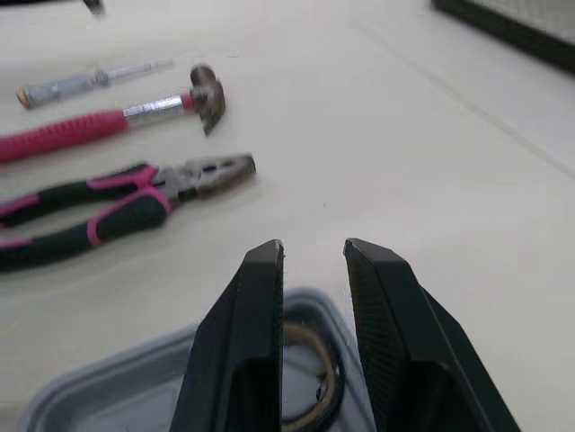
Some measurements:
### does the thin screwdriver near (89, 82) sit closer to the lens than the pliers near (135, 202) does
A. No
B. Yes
A

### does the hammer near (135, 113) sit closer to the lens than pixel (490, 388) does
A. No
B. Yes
A

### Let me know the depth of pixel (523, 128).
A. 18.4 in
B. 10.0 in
B

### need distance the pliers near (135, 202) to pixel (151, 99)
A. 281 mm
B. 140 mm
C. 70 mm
B

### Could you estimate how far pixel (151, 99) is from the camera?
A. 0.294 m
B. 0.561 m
A

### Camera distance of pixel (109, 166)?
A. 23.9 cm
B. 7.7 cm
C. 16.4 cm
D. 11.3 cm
A

